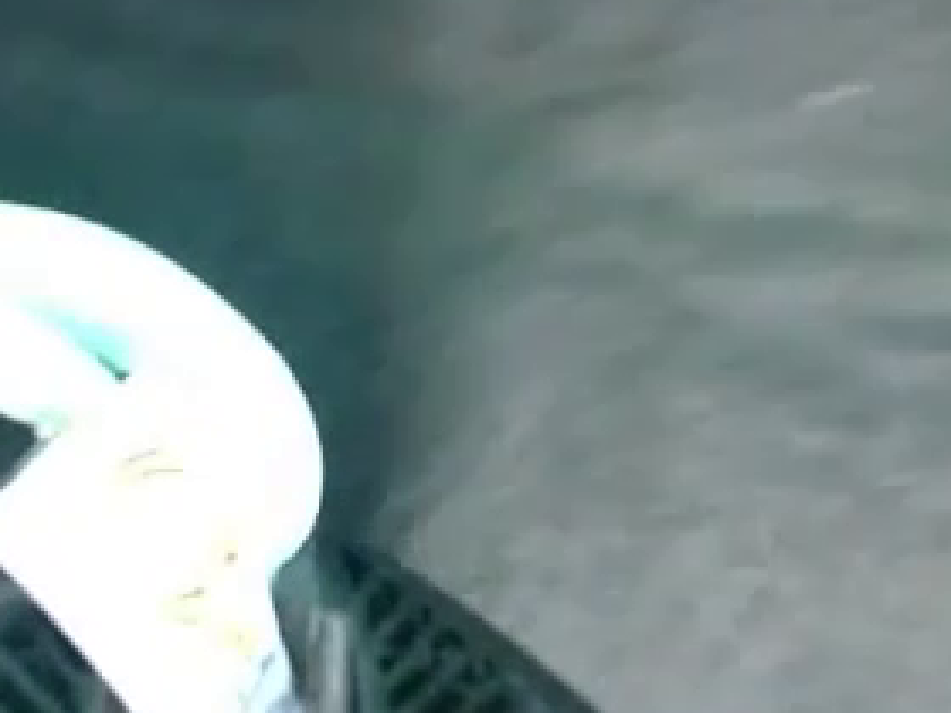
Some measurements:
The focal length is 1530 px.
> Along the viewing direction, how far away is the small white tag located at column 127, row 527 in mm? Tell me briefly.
It's roughly 114 mm from the lens.
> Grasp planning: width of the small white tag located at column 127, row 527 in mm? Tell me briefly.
About 18 mm, judging by the image.
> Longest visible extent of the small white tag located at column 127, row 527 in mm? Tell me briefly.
close to 27 mm
